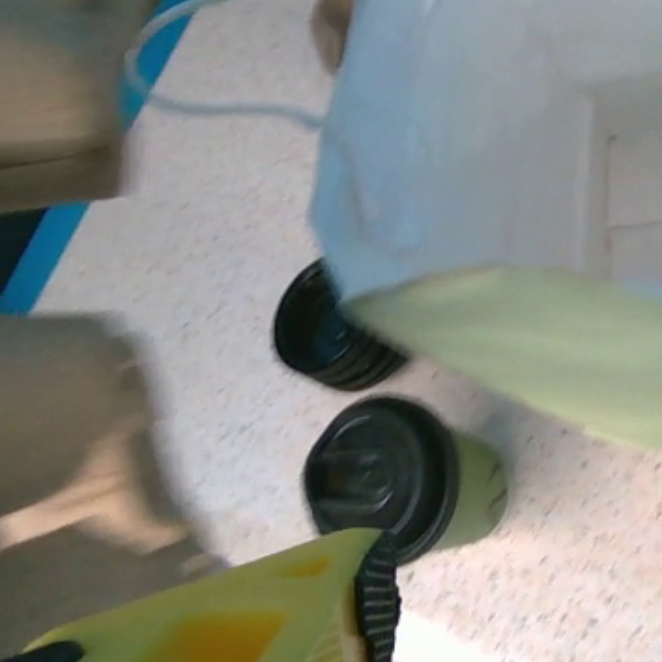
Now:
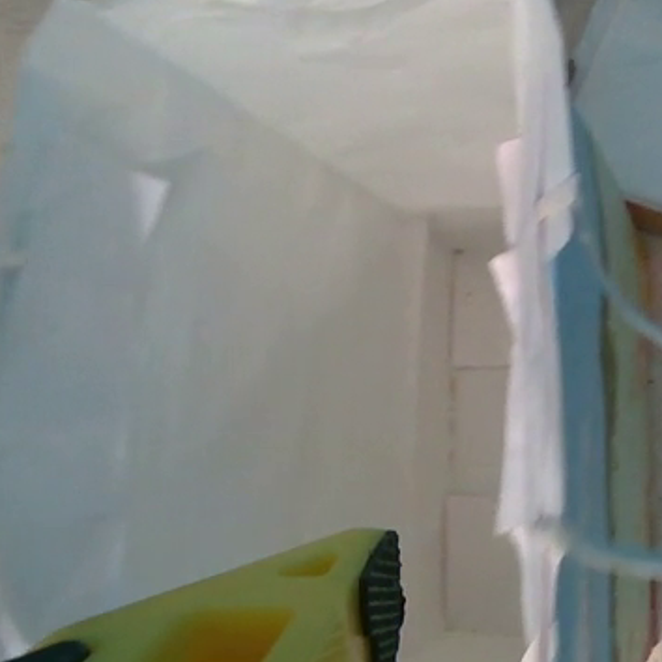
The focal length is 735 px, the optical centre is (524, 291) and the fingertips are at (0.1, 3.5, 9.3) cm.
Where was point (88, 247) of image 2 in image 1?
out of view
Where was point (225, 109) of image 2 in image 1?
out of view
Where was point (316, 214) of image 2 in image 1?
[522, 51]
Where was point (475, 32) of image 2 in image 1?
out of view
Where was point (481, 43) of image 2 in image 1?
out of view
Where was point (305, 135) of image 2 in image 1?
out of view
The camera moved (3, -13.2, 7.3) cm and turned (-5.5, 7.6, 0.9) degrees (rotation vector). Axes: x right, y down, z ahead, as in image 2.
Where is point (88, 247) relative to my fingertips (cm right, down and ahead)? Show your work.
Same point in image 1: out of view, so can't triangulate
Depth ~ 20.2 cm
Right of the camera = (x - centre x) * depth / focal length = (88 - 524) * 20.2 / 735 = -12.0 cm
Down from the camera = (y - centre y) * depth / focal length = (247 - 291) * 20.2 / 735 = -1.2 cm
From the fingertips = (right, down, depth) - fingertips = (-12.0, -1.2, 20.2) - (0.1, 3.5, 9.3) = (-12.1, -4.7, 10.9) cm
Between the fingers? no
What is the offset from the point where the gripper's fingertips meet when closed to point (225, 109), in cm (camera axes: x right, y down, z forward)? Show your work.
Same point in image 1: out of view, so can't triangulate
Depth ~ 24.2 cm
Right of the camera = (x - centre x) * depth / focal length = (225 - 524) * 24.2 / 735 = -9.8 cm
Down from the camera = (y - centre y) * depth / focal length = (109 - 291) * 24.2 / 735 = -6.0 cm
From the fingertips = (right, down, depth) - fingertips = (-9.8, -6.0, 24.2) - (0.1, 3.5, 9.3) = (-9.9, -9.5, 14.9) cm
Between the fingers? no
